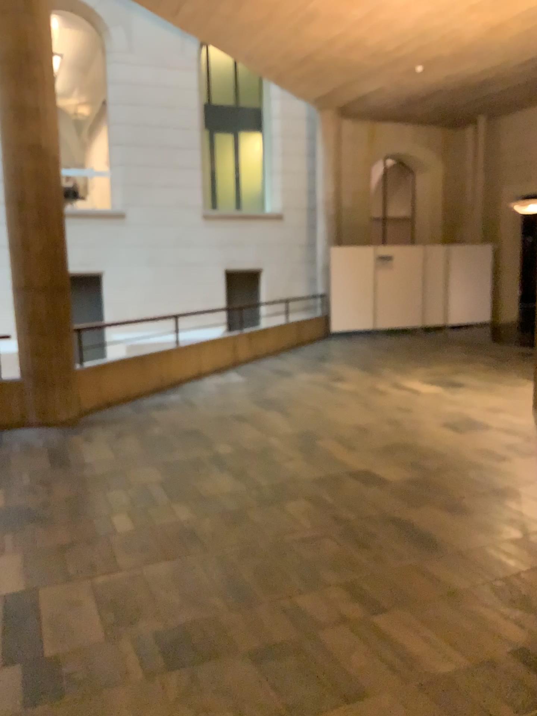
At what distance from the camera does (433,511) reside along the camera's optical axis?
148 inches

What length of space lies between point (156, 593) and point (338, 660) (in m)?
0.97

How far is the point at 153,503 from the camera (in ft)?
13.1

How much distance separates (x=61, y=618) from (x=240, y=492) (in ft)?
5.35

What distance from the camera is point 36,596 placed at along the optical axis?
9.55 feet

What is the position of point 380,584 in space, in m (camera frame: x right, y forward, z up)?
(0.54, 2.93, -1.11)

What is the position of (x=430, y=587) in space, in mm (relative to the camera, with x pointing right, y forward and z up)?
(767, 2883, -1103)

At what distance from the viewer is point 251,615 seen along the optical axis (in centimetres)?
270

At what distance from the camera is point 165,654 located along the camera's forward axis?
8.02 ft

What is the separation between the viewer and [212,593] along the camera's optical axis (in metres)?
2.90

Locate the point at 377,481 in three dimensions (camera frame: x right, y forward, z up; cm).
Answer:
(77, 429, -89)

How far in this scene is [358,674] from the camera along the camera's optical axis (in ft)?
7.54

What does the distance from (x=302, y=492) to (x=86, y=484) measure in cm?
156

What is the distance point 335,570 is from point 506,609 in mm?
816

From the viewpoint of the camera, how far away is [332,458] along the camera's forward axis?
477cm

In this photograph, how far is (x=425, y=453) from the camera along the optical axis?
4.82 metres
